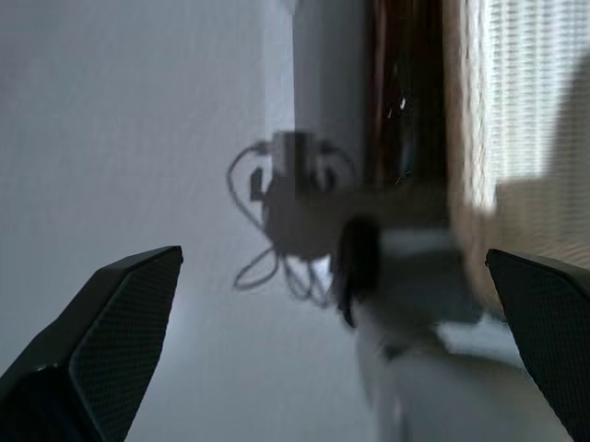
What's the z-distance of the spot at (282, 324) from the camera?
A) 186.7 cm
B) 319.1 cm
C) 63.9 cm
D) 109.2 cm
C
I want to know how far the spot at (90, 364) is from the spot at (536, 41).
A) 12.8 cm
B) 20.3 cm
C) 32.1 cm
C
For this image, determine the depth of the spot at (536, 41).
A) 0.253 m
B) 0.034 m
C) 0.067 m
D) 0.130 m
A
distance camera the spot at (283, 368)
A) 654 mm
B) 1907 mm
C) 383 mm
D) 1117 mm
A
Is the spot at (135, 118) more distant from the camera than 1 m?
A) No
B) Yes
A
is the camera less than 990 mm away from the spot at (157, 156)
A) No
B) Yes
B
